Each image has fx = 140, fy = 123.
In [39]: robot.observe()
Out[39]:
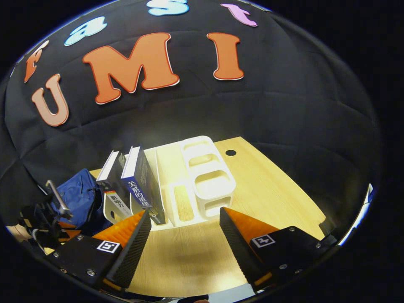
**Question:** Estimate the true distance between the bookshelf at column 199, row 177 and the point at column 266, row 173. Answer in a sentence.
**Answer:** A string stretched from the bookshelf at column 199, row 177 to the point at column 266, row 173 would measure 317 mm.

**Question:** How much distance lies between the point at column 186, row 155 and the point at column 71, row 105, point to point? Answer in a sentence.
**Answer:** The point at column 186, row 155 and the point at column 71, row 105 sit about 558 mm from each other.

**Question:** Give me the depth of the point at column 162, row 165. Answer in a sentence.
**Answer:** In this image, the depth of the point at column 162, row 165 is roughly 451 mm.

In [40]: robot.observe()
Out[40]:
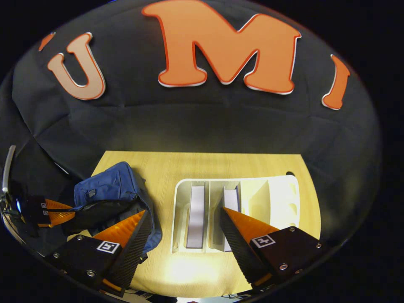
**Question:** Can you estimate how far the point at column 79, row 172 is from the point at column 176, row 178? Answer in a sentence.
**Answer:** Between the point at column 176, row 178 and the point at column 79, row 172, the distance is 657 mm.

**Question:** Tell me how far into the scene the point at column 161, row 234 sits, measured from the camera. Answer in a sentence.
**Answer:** The estimated depth of the point at column 161, row 234 from the camera is 366 mm.

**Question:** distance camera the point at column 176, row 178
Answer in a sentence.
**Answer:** The distance from the camera to the point at column 176, row 178 is 539 mm.

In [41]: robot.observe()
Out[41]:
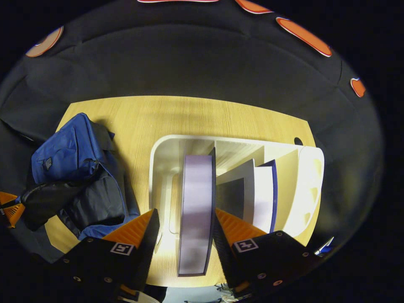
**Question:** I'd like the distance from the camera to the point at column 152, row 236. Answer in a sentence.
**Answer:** The point at column 152, row 236 sits 93 mm from the camera.

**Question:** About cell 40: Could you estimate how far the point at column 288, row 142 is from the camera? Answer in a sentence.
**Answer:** In camera coordinates, the point at column 288, row 142 has a depth of 505 mm.

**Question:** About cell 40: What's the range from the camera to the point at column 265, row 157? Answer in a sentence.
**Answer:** From where the picture was taken, the point at column 265, row 157 is about 613 mm away.

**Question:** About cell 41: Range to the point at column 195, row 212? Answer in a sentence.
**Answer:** The point at column 195, row 212 has a depth from the camera of 106 mm.

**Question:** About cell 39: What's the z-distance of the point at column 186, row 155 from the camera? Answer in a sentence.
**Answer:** Relative to the camera, the point at column 186, row 155 sits at a depth of 386 mm.

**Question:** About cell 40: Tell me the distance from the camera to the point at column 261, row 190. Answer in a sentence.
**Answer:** The z-distance from the camera to the point at column 261, row 190 is 360 mm.

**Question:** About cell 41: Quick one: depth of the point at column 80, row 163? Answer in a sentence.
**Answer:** The range from the camera to the point at column 80, row 163 is 225 mm.

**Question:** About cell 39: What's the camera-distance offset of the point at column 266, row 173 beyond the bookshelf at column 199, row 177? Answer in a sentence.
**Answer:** The additional distance from the camera to the point at column 266, row 173, beyond the bookshelf at column 199, row 177, is 167 mm.

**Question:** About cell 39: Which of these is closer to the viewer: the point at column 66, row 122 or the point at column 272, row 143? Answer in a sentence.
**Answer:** Comparing the point at column 66, row 122 and the point at column 272, row 143, the smaller distance from the camera belongs to the point at column 66, row 122.

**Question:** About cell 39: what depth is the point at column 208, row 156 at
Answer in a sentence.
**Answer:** Along the camera's viewing axis, the point at column 208, row 156 is 386 mm out.

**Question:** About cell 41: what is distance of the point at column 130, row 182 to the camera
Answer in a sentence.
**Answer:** The point at column 130, row 182 sits 314 mm from the camera.

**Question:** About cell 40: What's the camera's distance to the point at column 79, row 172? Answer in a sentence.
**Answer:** The camera is separated from the point at column 79, row 172 by 583 mm.

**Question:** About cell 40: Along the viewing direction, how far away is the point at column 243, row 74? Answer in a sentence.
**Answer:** Looking through the camera, the point at column 243, row 74 is about 262 mm away.

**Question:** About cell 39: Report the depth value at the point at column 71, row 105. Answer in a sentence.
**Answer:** The camera is separated from the point at column 71, row 105 by 346 mm.

